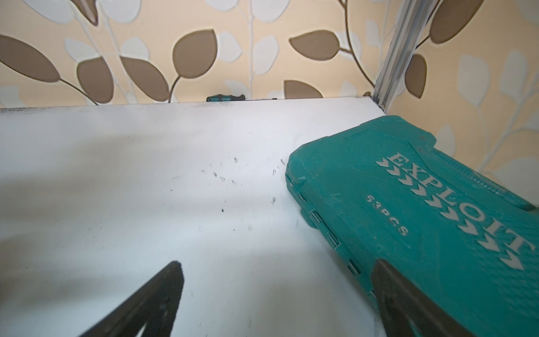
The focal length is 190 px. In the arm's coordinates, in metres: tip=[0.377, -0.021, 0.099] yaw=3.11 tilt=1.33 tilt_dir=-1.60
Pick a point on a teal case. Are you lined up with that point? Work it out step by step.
Teal case: at (409, 204)
Where the gripper would land if lowered straight down: (275, 323)
Gap right in the image ≈ 0.120 m
Gap up in the image ≈ 0.069 m
Image right, in the arm's axes = (cos(yaw), sin(yaw)) = (cos(3.11), sin(3.11)) = (-1.000, 0.032)
Image up, in the arm's axes = (-sin(yaw), cos(yaw)) = (-0.032, -1.000)
Move = gap right * image right + gap up * image up = 0.120 * (-1.000, 0.032) + 0.069 * (-0.032, -1.000) = (-0.122, -0.065) m
Target = tip + move = (0.377, -0.021) + (-0.122, -0.065) = (0.255, -0.086) m
Distance to move = sqrt((-0.122)^2 + (-0.065)^2) = 0.138 m
Lined up (within 0.02 m)? 0.138 >= 0.02, so no
